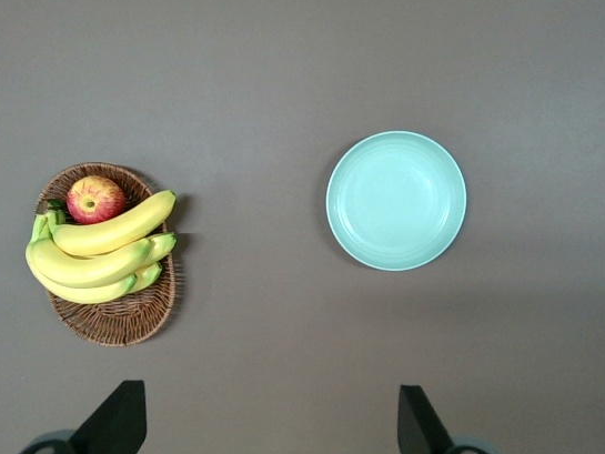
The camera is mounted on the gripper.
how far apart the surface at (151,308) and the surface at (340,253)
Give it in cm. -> I get 30.4 centimetres.
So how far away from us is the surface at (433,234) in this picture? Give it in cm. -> Approximately 63.2 centimetres.
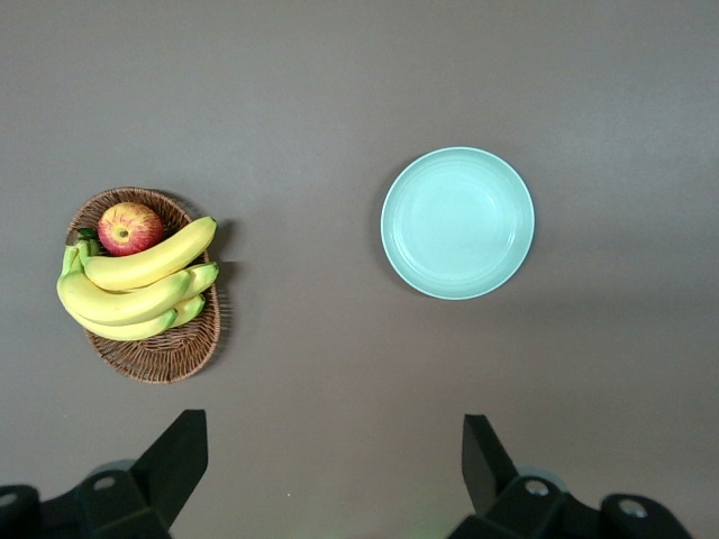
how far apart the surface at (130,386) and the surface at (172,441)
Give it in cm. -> I get 63.3 centimetres.
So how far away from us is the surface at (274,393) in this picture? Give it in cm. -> Approximately 65.4 centimetres.
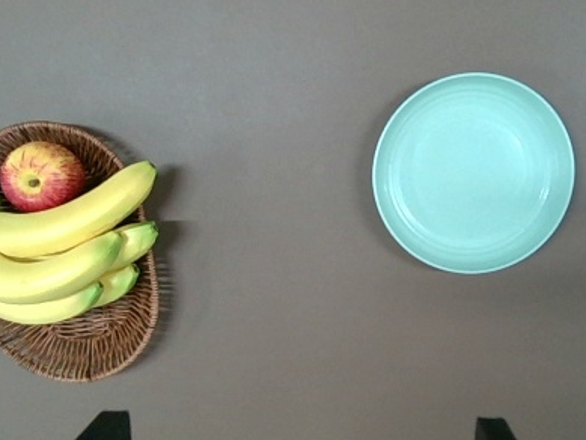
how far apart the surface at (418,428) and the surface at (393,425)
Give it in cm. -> I get 2.7 centimetres.
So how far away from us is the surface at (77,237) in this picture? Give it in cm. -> Approximately 56.6 centimetres.
